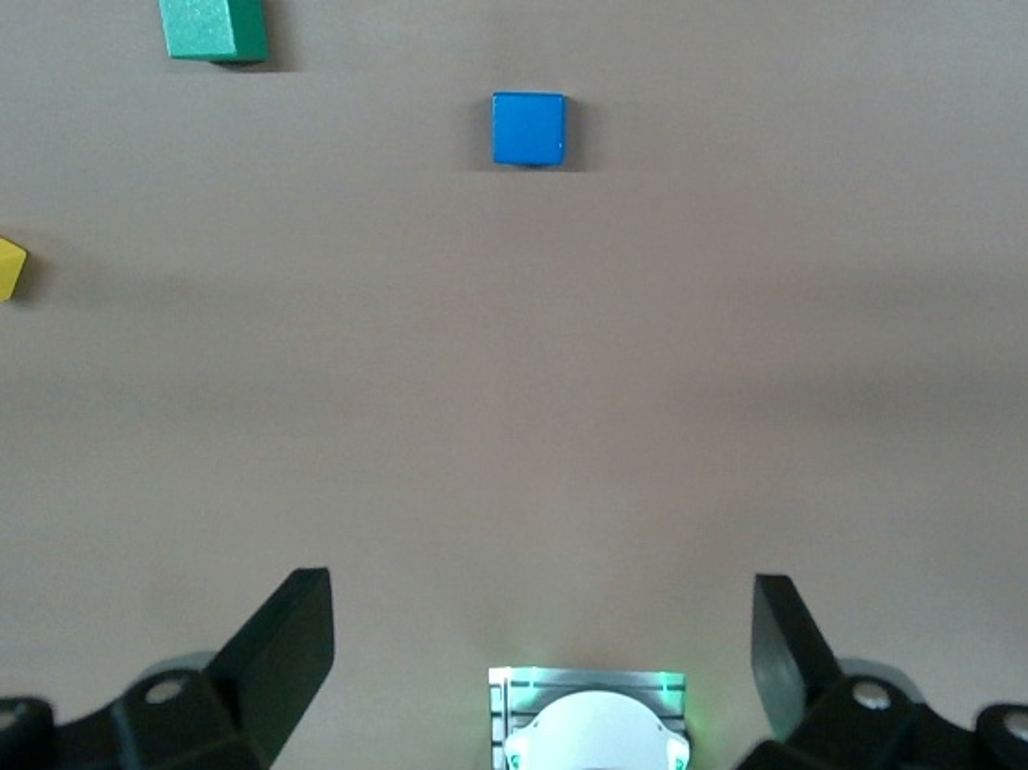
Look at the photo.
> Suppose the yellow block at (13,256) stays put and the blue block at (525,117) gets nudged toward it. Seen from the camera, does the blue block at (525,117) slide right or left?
Left
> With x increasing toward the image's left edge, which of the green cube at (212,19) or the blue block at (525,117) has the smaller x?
The blue block
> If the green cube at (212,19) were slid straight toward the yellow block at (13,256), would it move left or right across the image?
Left
